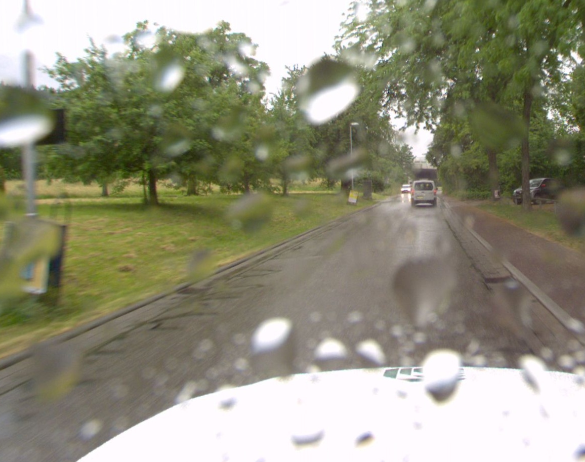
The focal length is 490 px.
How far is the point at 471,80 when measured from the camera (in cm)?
1596

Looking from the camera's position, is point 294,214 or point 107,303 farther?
point 294,214

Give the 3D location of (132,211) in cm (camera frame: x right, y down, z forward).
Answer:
(-420, -59, 1521)

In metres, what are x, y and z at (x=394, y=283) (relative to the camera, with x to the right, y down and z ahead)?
(1.55, 0.79, 7.37)

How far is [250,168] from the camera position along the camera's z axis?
24.4 meters

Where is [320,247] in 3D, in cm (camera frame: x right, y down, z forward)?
(79, 40, 1262)

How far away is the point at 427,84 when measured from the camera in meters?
19.4

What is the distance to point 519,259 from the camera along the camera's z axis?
27.5ft

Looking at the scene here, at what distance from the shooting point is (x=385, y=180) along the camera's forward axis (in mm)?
77095

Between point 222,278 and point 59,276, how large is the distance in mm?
2659

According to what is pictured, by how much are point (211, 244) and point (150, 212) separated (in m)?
3.02

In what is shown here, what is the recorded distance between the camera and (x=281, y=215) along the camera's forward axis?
21165 millimetres

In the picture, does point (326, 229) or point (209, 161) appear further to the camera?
point (326, 229)

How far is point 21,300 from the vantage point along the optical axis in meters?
7.45

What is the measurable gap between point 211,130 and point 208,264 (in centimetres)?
643

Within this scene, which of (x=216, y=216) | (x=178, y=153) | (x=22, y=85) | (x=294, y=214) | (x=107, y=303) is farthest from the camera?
(x=294, y=214)

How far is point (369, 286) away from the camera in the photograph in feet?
24.0

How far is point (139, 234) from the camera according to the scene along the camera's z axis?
40.4 feet

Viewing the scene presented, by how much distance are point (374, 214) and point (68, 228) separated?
1791cm

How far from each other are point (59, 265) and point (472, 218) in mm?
14604

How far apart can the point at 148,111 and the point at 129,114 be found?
1.13 meters

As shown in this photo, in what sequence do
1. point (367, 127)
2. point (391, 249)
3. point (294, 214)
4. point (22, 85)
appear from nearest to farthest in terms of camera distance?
point (22, 85) → point (391, 249) → point (294, 214) → point (367, 127)

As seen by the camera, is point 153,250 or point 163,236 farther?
point 163,236
